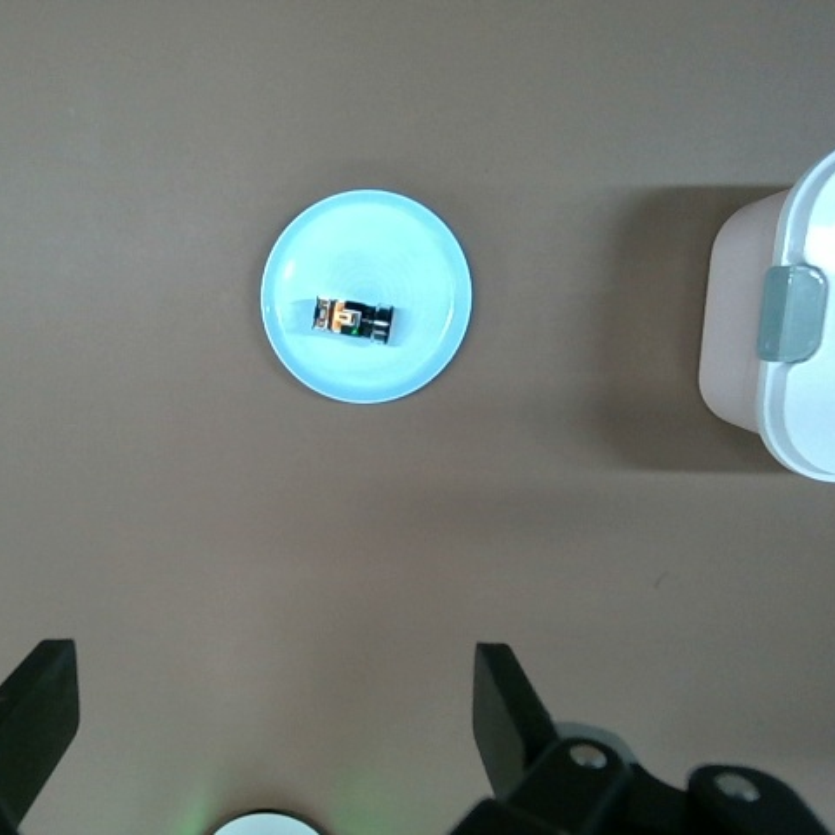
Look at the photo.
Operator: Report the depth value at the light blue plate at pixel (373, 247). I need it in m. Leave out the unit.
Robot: 0.600
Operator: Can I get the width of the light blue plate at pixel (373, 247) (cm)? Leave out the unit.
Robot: 18.6
